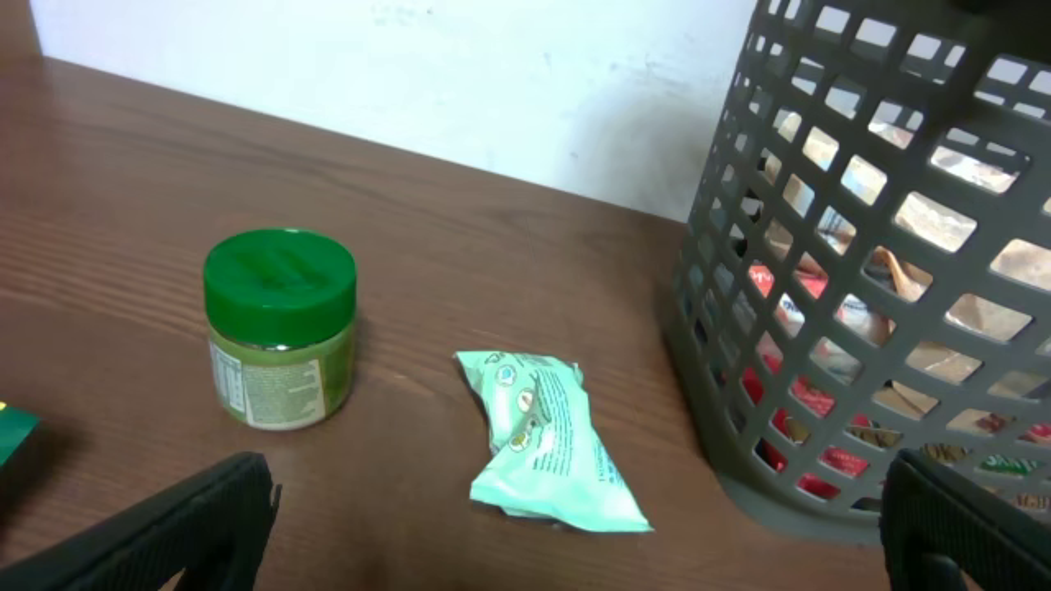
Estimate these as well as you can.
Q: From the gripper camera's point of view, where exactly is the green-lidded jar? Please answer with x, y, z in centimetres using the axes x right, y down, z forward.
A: [-11.3, -1.2, 24.4]
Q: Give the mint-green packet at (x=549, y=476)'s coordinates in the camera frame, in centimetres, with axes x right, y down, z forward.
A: [0.9, 8.1, 24.0]
